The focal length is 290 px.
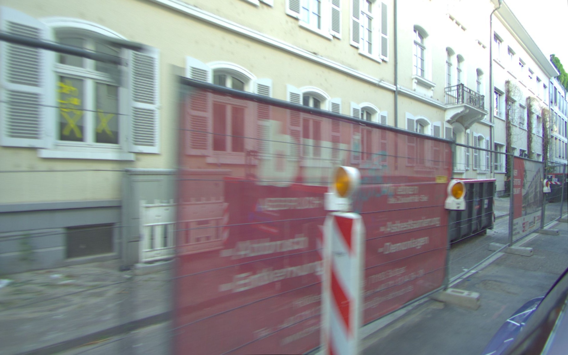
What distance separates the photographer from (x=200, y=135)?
144cm

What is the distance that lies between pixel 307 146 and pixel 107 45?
1259 mm

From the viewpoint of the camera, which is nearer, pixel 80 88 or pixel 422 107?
pixel 80 88

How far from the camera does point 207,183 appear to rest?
5.11 ft

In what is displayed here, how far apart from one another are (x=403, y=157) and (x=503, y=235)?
6.73 m

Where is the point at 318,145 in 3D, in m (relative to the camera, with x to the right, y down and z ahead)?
(0.28, -0.21, 2.18)

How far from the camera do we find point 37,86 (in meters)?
4.66

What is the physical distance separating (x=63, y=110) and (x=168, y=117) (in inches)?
240

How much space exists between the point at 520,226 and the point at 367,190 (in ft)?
19.2

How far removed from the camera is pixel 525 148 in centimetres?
2705

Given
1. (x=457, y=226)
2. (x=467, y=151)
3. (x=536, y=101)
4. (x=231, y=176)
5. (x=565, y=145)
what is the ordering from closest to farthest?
(x=231, y=176) → (x=457, y=226) → (x=467, y=151) → (x=536, y=101) → (x=565, y=145)

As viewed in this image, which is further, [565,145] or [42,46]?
[565,145]

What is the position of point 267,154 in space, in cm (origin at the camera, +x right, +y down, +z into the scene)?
(-7, -11, 175)

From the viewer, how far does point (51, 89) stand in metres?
4.83

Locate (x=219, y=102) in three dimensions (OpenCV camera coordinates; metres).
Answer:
(-0.33, -0.38, 1.61)

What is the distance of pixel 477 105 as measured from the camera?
14911 millimetres

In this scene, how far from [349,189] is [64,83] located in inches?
210

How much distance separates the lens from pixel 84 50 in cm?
127

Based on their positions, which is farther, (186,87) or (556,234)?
(556,234)

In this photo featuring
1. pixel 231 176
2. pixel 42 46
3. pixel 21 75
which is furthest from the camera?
pixel 21 75

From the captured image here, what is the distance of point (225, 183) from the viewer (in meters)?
1.67

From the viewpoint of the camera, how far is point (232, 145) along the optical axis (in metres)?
1.61

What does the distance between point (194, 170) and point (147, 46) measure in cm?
64
